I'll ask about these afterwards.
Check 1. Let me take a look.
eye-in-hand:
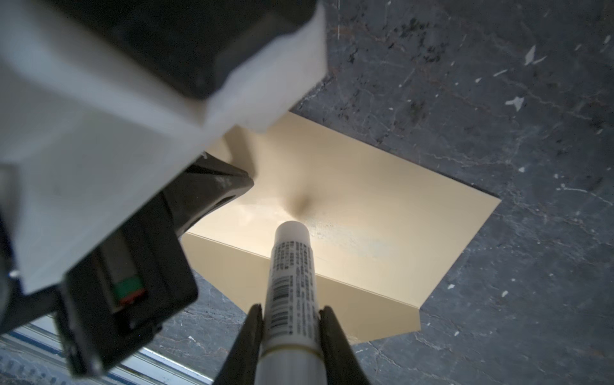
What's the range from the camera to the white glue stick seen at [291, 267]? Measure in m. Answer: 0.105
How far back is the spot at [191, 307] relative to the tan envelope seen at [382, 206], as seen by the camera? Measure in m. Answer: 0.040
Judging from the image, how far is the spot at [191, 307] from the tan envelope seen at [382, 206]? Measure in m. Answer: 0.194
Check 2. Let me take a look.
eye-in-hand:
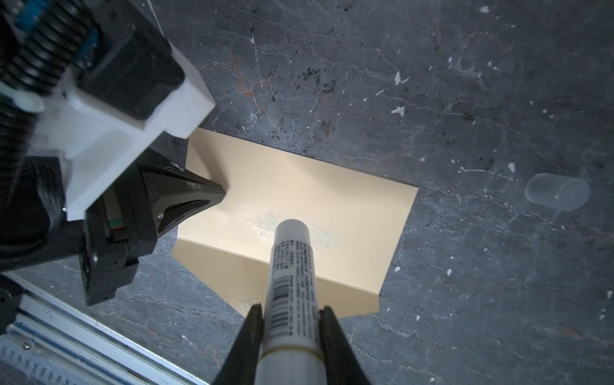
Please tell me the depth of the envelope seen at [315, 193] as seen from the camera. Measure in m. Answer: 0.207
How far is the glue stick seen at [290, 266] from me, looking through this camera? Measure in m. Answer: 0.105
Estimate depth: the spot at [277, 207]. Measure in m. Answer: 0.213
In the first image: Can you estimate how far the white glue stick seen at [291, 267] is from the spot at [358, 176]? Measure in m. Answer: 0.084
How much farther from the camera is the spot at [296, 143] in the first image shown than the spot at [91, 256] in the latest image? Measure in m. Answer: 0.044
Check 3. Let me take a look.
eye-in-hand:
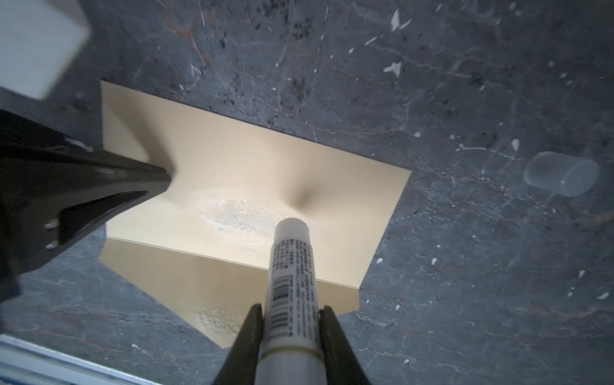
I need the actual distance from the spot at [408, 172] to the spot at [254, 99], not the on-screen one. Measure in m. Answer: 0.124
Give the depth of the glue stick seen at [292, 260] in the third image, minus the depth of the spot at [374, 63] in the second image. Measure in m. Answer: -0.073
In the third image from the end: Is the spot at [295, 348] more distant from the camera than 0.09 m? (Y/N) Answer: N
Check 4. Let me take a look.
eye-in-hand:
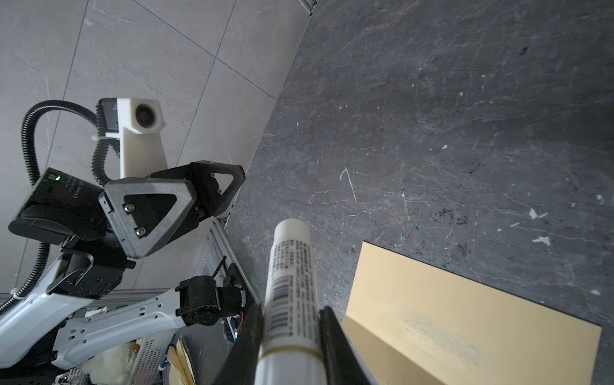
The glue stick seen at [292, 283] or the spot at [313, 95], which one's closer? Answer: glue stick seen at [292, 283]
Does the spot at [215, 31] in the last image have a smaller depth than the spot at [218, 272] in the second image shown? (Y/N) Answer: N
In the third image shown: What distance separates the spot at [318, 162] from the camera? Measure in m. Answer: 0.160
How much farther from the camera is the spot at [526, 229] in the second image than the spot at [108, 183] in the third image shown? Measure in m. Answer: 0.089
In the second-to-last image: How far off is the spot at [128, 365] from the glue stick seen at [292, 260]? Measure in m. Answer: 0.252
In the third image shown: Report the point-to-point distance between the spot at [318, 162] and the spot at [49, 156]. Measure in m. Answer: 0.144
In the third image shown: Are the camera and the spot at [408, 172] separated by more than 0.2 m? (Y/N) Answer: N
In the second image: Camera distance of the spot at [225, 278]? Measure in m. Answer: 0.234
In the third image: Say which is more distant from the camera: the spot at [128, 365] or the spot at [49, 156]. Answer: spot at [128, 365]
